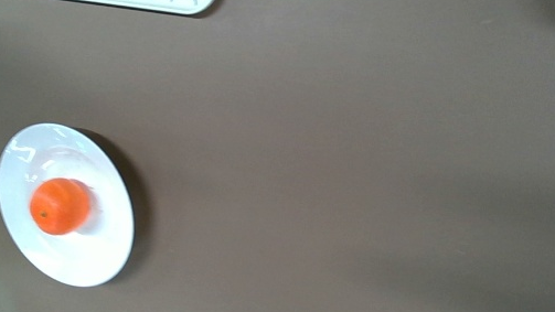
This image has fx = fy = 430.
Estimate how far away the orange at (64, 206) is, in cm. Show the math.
Physical size ≈ 7.2 cm
Edge pixels: (30, 206), (89, 206)
Size in the image = 89 - 30 = 59 px
Distance = focal length × physical size / size in the image = 430 × 7.2 / 59 = 52.5 cm
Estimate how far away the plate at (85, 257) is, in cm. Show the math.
Physical size ≈ 22.3 cm
Edge pixels: (26, 128), (103, 281)
Size in the image = √((103 - 26)² + (281 - 128)²) = 171 px
Distance = focal length × physical size / size in the image = 430 × 22.3 / 171 = 56.1 cm
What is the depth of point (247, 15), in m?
0.441
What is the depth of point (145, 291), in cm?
59.0
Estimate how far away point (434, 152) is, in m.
0.408
